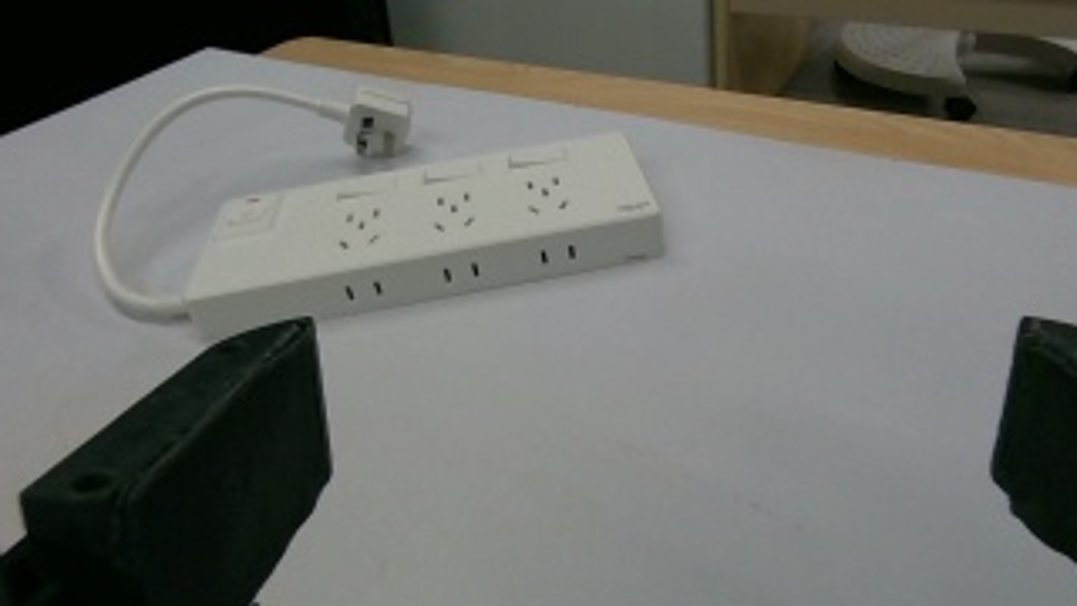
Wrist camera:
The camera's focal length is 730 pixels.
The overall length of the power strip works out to 0.210 meters.
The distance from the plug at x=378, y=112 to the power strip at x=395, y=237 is 0.128 meters.
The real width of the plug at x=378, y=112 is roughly 0.032 meters.
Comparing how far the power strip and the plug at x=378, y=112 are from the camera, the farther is the plug.
